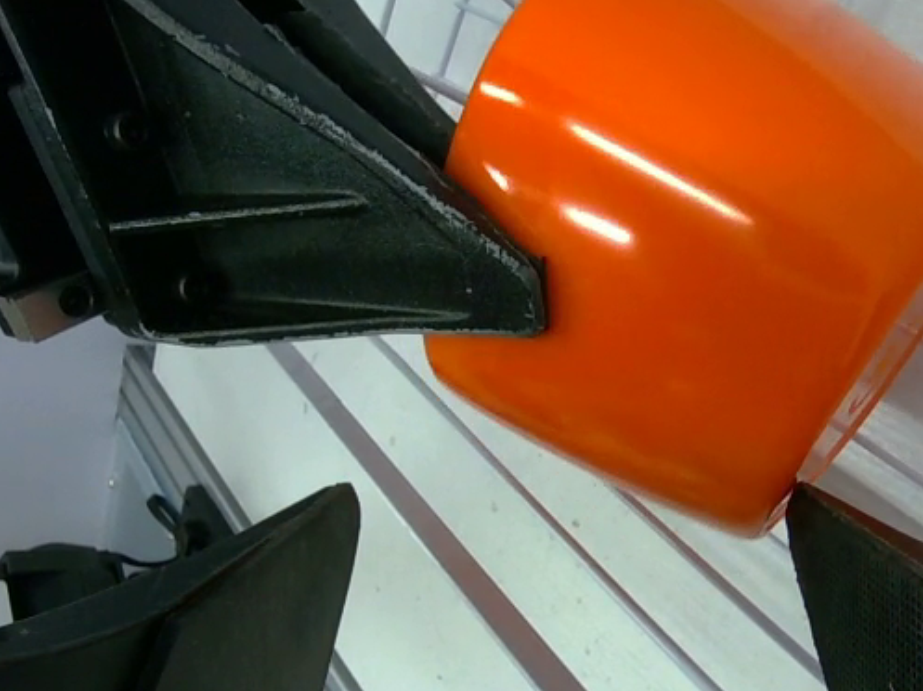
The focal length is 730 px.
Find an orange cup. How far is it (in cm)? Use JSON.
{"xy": [754, 195], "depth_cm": 10.6}
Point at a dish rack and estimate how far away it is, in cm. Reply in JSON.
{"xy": [578, 656], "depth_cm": 30.3}
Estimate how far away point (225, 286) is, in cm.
14.0
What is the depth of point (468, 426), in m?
0.348
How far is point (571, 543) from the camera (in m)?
0.304
